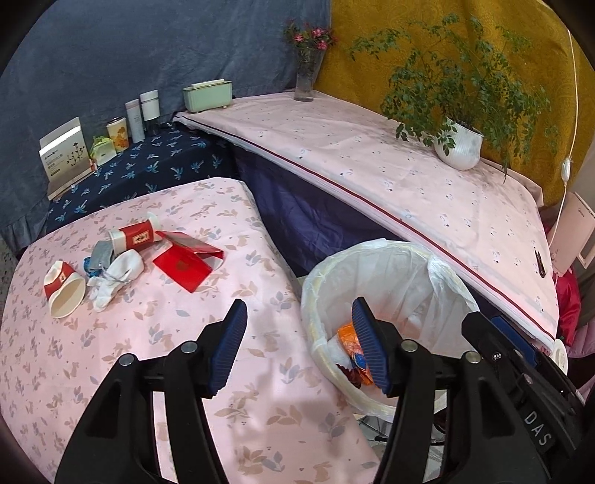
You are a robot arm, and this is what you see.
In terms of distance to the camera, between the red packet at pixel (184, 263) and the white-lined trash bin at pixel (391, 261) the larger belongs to the white-lined trash bin.
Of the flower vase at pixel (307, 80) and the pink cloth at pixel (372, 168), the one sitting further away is the flower vase.
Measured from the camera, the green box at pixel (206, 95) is 27.9 inches away.
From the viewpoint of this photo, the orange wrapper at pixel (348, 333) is 16.3 inches away.
